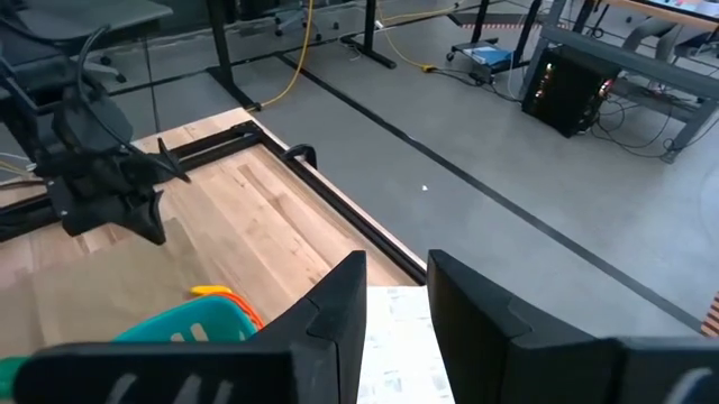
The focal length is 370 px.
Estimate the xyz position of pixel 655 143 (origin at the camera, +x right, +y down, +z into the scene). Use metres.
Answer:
(2.306, -0.471, 2.903)

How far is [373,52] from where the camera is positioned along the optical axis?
12.019 ft

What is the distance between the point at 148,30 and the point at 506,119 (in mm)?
2626

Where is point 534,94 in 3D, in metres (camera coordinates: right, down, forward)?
(1.396, -0.896, 3.047)

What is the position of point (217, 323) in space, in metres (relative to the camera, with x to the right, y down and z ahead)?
(-0.211, 0.172, 0.513)

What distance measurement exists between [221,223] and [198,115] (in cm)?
232.1

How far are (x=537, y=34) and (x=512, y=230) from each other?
2.860 meters

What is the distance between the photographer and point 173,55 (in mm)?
3441

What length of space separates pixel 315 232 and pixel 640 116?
11.876 feet

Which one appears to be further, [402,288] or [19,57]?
[402,288]

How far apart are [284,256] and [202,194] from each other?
0.254 m

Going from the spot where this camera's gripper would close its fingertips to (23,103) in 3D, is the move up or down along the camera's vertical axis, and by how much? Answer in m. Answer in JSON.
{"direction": "up", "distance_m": 0.128}

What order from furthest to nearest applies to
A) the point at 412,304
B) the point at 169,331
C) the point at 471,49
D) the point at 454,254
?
the point at 471,49, the point at 454,254, the point at 412,304, the point at 169,331

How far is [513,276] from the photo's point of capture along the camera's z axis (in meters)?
1.855

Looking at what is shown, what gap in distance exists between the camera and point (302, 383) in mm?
40

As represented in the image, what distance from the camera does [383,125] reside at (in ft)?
9.287

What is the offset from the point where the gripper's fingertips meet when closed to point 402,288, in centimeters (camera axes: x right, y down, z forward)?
(4.9, 12.6, 50.0)

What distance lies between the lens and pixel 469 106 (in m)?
3.147

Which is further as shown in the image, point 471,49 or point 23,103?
point 471,49

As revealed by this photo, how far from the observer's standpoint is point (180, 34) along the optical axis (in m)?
3.627

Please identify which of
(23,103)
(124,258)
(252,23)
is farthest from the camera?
(252,23)

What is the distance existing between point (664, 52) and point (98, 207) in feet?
12.576

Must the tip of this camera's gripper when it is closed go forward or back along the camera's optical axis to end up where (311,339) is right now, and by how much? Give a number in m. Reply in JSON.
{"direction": "back", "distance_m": 0.050}

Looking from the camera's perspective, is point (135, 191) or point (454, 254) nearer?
point (135, 191)

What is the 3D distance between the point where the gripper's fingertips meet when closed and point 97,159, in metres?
0.463

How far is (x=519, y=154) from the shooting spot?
8.739 ft

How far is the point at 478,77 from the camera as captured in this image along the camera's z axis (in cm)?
348.0
